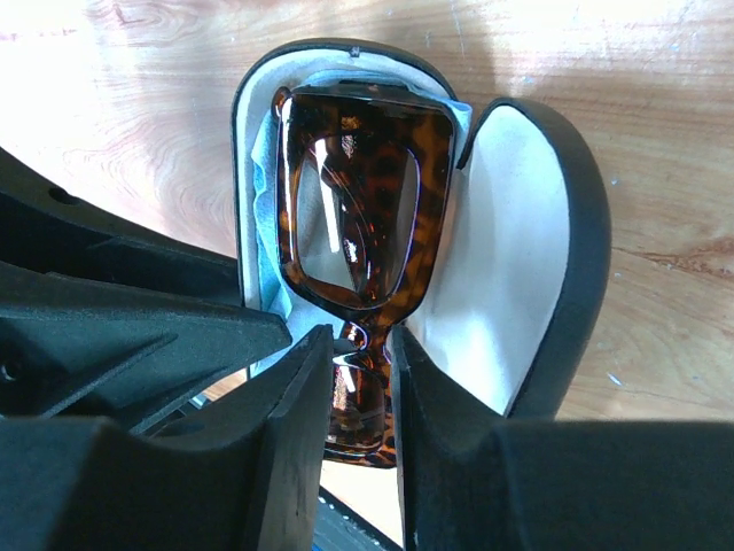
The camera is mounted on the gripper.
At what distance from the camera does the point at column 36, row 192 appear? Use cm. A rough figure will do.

~16 centimeters

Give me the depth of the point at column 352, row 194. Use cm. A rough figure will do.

~13 centimeters

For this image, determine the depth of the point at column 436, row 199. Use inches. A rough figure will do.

~5 inches

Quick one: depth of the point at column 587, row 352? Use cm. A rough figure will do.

~14 centimeters

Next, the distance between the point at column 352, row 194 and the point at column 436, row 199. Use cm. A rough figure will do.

~2 centimeters

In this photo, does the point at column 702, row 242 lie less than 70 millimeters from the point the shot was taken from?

no

